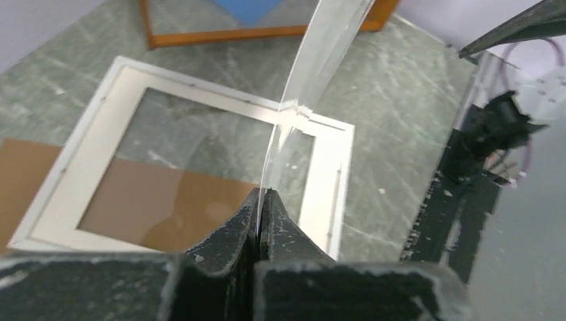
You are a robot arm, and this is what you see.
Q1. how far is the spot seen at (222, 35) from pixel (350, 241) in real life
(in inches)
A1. I'd say 17.4 inches.

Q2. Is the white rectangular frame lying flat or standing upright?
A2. The white frame is lying flat.

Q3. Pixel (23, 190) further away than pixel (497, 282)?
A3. No

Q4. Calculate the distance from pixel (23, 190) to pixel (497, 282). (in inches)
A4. My estimate is 29.6 inches.

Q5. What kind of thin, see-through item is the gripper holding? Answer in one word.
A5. Sheet

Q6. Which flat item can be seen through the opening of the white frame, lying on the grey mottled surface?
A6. A flat brown panel can be seen through the opening of the white frame.

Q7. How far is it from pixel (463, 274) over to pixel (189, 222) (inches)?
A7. Estimated: 17.8 inches.

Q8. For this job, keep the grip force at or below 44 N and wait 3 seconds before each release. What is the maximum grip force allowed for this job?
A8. The maximum grip force allowed is 44 N.

